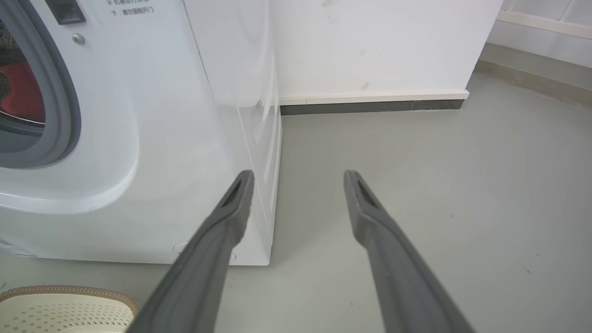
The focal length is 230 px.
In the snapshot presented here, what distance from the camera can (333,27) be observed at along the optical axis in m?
0.68

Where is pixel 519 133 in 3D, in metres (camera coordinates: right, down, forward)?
(0.747, -0.099, 0.726)

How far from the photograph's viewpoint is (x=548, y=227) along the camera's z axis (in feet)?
1.63

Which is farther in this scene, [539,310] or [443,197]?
[443,197]

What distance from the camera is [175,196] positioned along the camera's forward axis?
0.960 ft

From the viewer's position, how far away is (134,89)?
0.19m

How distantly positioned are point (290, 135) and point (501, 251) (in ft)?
2.09

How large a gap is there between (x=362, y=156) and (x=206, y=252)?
68.2 centimetres

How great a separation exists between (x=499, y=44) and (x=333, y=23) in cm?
101.1

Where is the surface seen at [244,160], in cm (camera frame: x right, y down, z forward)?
(-6.3, -0.4, 28.9)

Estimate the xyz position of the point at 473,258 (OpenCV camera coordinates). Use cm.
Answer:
(37.8, 20.2, 46.6)

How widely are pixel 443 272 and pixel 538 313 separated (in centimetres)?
17.1

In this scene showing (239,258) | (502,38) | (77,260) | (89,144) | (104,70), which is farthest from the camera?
(502,38)

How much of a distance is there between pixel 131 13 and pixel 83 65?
0.09 metres

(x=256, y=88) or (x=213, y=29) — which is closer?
(x=213, y=29)

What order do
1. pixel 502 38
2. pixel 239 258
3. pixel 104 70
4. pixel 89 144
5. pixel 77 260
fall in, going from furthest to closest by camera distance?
pixel 502 38
pixel 77 260
pixel 239 258
pixel 89 144
pixel 104 70

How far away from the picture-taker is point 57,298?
1.106 feet

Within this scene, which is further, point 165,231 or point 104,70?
point 165,231

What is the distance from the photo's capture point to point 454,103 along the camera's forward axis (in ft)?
2.70

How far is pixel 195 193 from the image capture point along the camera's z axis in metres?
0.29

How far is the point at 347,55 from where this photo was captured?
731mm

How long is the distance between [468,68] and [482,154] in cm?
29.3

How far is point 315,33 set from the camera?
0.69m
